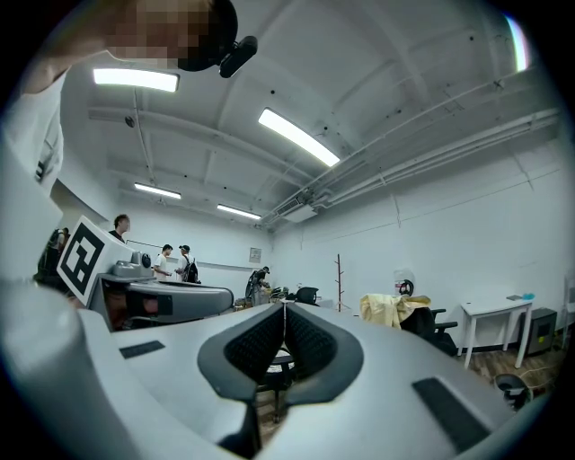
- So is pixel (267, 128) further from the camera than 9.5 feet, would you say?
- nope
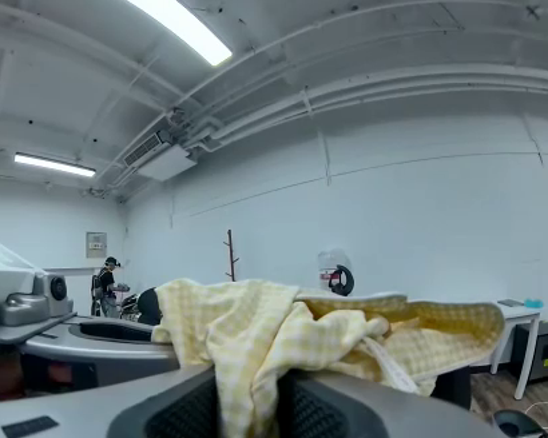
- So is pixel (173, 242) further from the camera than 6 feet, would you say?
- yep
